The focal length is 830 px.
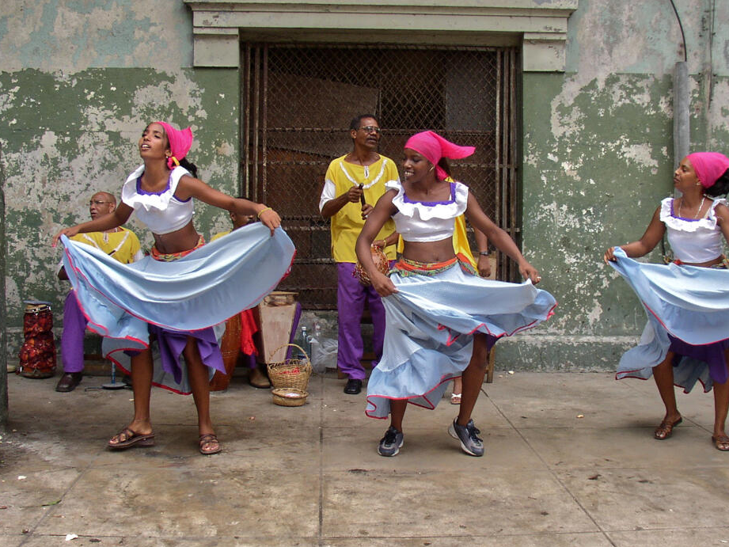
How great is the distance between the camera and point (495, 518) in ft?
12.2

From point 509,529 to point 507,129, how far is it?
455 cm

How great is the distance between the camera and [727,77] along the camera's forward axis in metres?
7.09

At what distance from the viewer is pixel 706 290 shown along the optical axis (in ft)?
16.0

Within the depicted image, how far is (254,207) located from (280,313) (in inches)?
83.7

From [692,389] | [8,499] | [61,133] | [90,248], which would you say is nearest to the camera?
[8,499]

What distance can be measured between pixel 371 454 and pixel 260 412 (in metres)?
1.31

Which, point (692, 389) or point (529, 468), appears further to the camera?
point (692, 389)

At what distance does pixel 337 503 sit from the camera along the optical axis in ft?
12.8

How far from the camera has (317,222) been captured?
293 inches

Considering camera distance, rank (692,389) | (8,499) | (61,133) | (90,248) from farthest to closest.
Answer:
(61,133) → (692,389) → (90,248) → (8,499)

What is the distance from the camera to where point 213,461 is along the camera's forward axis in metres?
4.57

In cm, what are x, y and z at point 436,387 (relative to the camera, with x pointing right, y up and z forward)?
(40, -63, 461)

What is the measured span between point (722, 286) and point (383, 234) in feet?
8.76

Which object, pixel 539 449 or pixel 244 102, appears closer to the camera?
pixel 539 449

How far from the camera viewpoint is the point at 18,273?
23.3 ft

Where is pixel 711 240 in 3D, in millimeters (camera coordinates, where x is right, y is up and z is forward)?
(2152, 206, 5054)

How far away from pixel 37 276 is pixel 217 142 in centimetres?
188

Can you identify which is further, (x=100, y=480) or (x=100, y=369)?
(x=100, y=369)

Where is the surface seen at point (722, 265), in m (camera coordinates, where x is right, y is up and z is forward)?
(2.24, 0.05, 5.10)

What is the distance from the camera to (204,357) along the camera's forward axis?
4857 millimetres

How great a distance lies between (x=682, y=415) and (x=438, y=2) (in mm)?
3848

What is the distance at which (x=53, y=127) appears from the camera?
707cm
